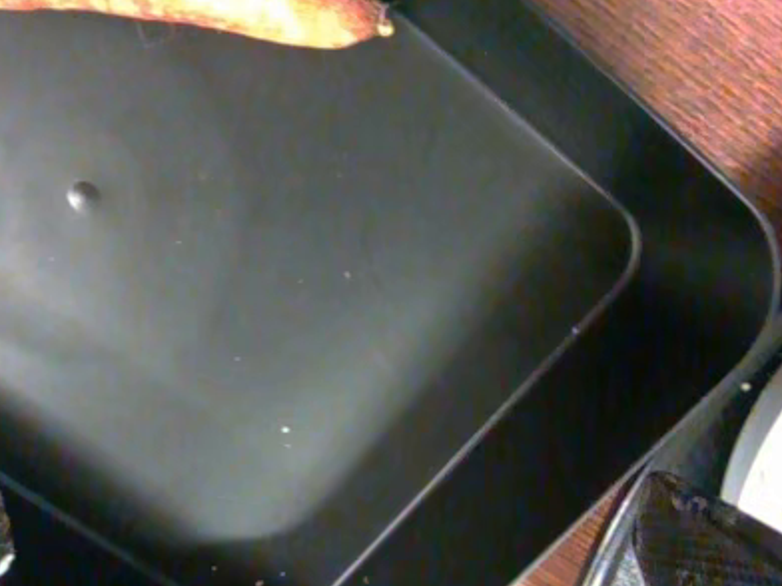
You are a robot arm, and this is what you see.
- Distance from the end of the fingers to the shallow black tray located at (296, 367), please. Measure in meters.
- About 0.09 meters
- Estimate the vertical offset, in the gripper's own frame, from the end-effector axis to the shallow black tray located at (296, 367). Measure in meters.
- 0.03 meters down
